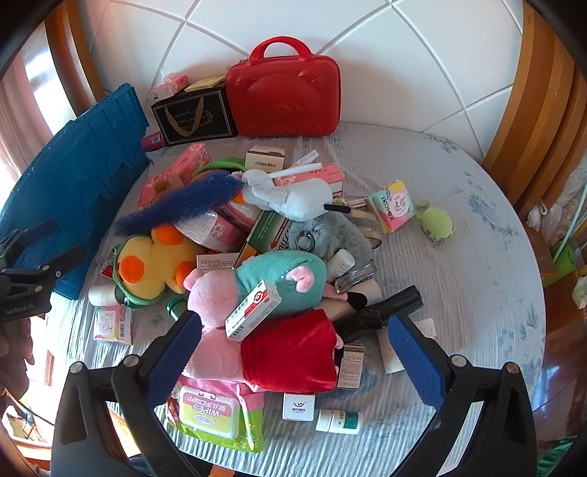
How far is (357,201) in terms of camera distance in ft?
1.35

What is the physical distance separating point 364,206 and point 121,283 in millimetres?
451

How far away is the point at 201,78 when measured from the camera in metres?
0.54

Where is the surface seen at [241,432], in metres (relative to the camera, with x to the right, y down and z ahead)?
(-0.069, 0.242, 0.217)

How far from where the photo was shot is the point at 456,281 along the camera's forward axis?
1.098 ft

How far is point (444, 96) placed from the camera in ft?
1.56

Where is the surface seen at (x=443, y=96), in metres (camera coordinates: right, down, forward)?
(0.481, -0.488, 0.476)

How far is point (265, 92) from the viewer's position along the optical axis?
454mm

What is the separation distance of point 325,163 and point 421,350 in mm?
505

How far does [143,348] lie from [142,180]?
493mm

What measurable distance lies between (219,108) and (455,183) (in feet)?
2.27

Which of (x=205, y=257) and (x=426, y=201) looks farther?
(x=426, y=201)

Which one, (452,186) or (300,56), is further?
(452,186)

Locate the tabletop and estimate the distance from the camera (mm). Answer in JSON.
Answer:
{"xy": [459, 279], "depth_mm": 336}

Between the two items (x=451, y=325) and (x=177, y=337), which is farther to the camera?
(x=451, y=325)

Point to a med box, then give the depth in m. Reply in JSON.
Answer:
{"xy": [253, 310], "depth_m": 0.209}

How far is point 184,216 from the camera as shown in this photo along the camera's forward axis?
11.76 inches

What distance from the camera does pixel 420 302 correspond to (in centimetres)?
23.6

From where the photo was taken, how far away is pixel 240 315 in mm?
220
